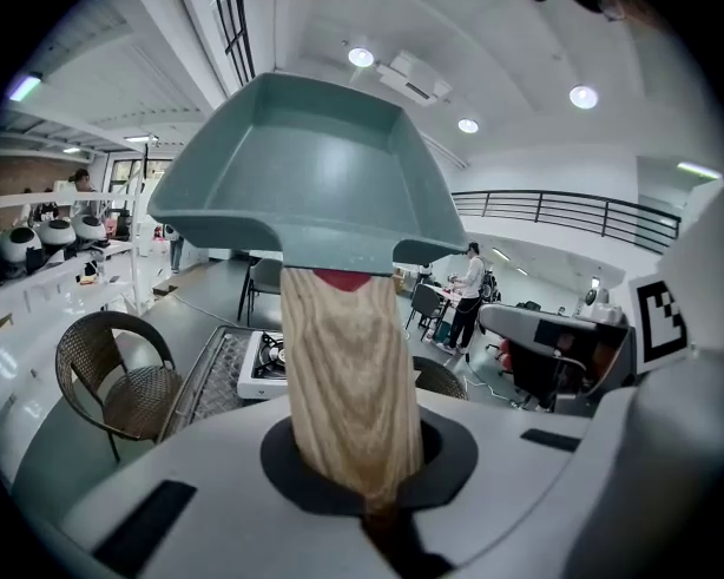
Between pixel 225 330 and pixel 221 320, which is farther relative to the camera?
pixel 221 320

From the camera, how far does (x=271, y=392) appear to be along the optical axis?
1.377 ft

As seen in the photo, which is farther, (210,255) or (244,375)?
(210,255)

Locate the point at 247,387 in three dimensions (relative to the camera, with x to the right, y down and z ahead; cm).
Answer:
(-30.6, 26.1, 38.8)

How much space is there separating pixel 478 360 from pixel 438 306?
1.17 meters

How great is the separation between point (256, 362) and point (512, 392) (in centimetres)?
281.6

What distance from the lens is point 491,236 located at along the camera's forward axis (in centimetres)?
396.6

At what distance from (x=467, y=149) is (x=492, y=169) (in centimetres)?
131.8

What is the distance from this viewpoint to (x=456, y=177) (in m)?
5.07

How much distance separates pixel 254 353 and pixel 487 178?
6.33 meters

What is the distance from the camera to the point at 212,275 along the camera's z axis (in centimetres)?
275.8

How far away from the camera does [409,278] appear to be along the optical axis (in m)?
5.41

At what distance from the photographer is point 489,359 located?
2475 millimetres

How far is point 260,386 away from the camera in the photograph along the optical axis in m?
0.40

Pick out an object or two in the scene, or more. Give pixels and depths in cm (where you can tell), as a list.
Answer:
- stove [268,361]: 49.4 cm
- pan [300,163]
- handle [350,376]

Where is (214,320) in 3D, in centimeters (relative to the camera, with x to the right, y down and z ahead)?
(-159.7, 33.0, 157.6)

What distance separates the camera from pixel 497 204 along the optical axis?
370.0 centimetres

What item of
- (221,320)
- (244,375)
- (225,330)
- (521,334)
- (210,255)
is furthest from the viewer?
(210,255)
